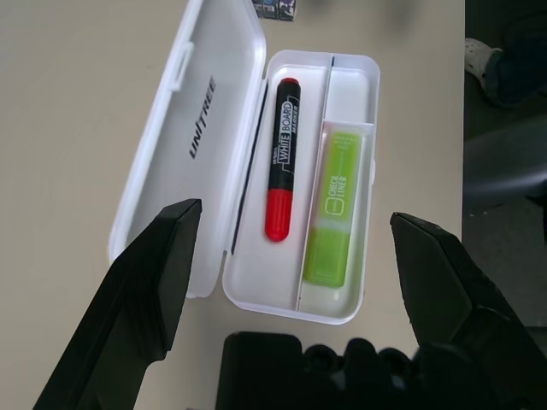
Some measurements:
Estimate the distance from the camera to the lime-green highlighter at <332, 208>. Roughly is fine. About 22 centimeters
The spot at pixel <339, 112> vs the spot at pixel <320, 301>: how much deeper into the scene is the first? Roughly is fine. About 5 centimeters
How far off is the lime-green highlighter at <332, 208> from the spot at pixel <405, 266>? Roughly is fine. About 11 centimeters
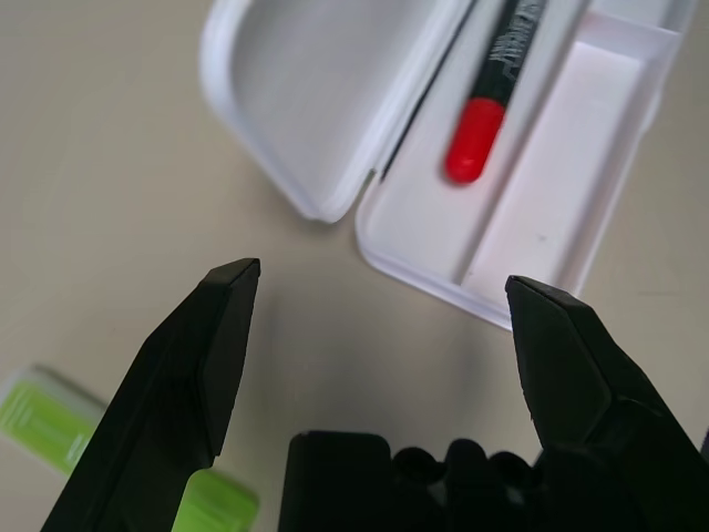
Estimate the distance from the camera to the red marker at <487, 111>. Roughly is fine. About 17 centimeters
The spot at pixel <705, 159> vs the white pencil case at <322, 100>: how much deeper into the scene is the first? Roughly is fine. About 3 centimeters
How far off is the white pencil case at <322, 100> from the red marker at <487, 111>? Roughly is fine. About 7 centimeters
